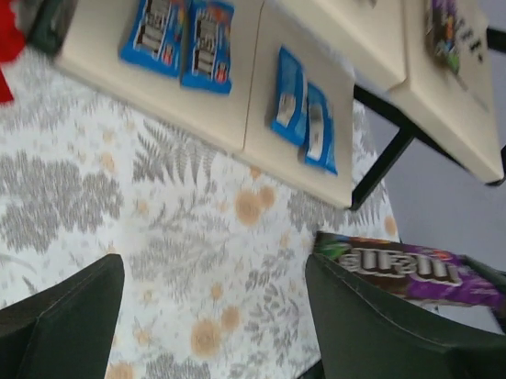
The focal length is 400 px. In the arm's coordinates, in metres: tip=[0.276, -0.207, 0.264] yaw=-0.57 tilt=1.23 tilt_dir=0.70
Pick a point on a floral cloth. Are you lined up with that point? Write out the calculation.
Floral cloth: pixel (50, 181)
Where the gripper would land if lowered vertically: (34, 284)
Error right in the picture ≈ 0.003 m
Error up in the picture ≈ 0.093 m
Picture right, in the arm's axes = (cos(yaw), sin(yaw)) = (cos(-0.57), sin(-0.57)) = (0.842, -0.540)
Picture up, in the arm's axes = (-sin(yaw), cos(yaw)) = (0.540, 0.842)
Move = error right * picture right + error up * picture up = 0.003 * (0.842, -0.540) + 0.093 * (0.540, 0.842) = (0.053, 0.077) m
Target = tip + move = (0.276, -0.207) + (0.053, 0.077) = (0.329, -0.130) m
Distance to move = sqrt(0.053^2 + 0.077^2) = 0.093 m
Lined up (within 0.02 m)? 0.093 >= 0.02, so no
